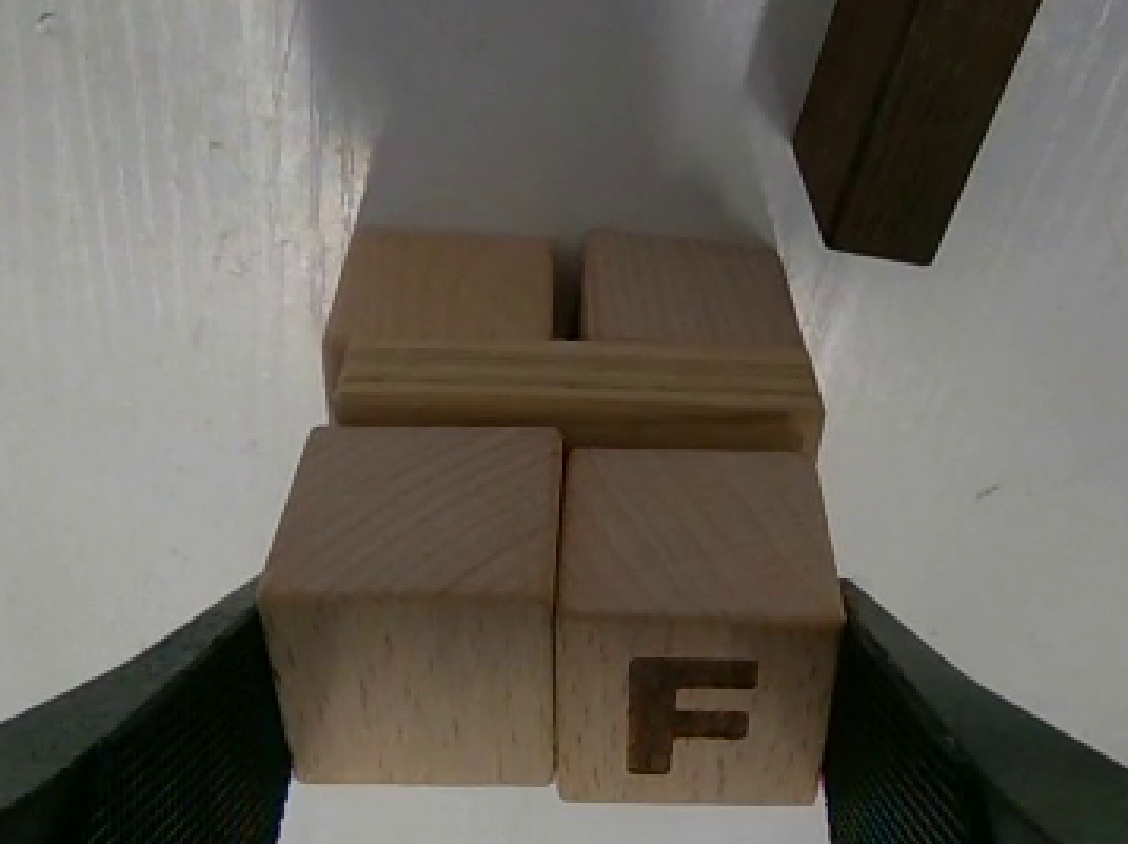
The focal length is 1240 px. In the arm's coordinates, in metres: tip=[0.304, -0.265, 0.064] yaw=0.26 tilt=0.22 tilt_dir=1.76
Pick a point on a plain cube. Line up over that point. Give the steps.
Plain cube: pixel (406, 599)
Going straight down, the gripper lands at: (559, 594)
Error right in the image ≈ -0.015 m
Error up in the image ≈ 0.016 m
Image right, in the arm's axes = (cos(yaw), sin(yaw)) = (cos(0.26), sin(0.26)) = (0.966, 0.257)
Image up, in the arm's axes = (-sin(yaw), cos(yaw)) = (-0.257, 0.966)
Move = error right × image right + error up × image up = -0.015 × (0.966, 0.257) + 0.016 × (-0.257, 0.966) = (-0.019, 0.012) m
New position = tip + move = (0.304, -0.265) + (-0.019, 0.012) = (0.285, -0.253) m
Length of the move = √((-0.019)² + 0.012²) = 0.022 m
Lined up to begin with (within 0.02 m)? 0.022 ≥ 0.02, so no
